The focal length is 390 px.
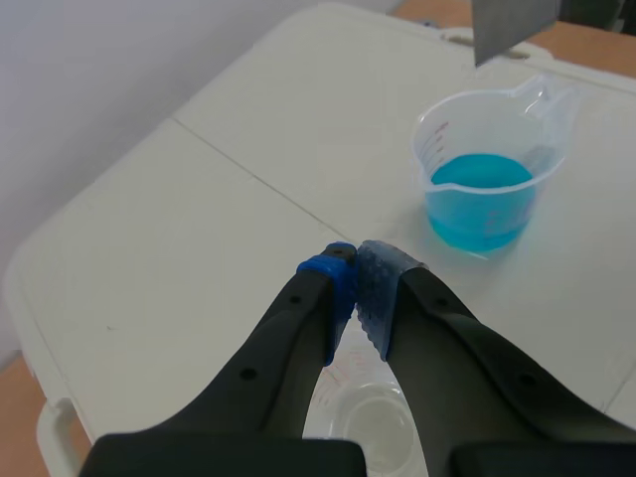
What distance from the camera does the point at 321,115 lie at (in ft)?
1.38

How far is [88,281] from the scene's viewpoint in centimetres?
38.8

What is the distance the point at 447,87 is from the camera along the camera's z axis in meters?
0.39

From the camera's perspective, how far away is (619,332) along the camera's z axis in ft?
0.80

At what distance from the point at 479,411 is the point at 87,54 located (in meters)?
0.64

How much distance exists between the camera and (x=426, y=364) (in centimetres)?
7.7

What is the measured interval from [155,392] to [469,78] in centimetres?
40.9

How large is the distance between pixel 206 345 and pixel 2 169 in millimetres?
428

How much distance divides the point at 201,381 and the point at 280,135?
0.26m

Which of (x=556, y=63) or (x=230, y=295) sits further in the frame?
(x=556, y=63)

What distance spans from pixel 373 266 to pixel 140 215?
1.259 feet

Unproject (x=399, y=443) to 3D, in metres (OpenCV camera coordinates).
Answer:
(0.050, 0.125, 0.245)

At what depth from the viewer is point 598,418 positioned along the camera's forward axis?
0.168 feet

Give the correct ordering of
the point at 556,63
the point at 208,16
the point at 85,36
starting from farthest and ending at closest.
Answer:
the point at 208,16 > the point at 85,36 > the point at 556,63

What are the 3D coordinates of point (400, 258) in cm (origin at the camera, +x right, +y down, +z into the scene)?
(1.9, 0.3, 9.3)

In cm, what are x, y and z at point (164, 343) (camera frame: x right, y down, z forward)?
(-13.3, 8.2, 32.9)

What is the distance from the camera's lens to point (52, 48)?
49.3 cm

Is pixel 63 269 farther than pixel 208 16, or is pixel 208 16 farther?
pixel 208 16

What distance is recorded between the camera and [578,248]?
27.7 cm

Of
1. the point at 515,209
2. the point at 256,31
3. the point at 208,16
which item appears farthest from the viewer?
the point at 256,31

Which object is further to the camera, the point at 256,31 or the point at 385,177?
the point at 256,31

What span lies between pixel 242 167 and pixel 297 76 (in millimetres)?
144

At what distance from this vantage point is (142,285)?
0.37 meters
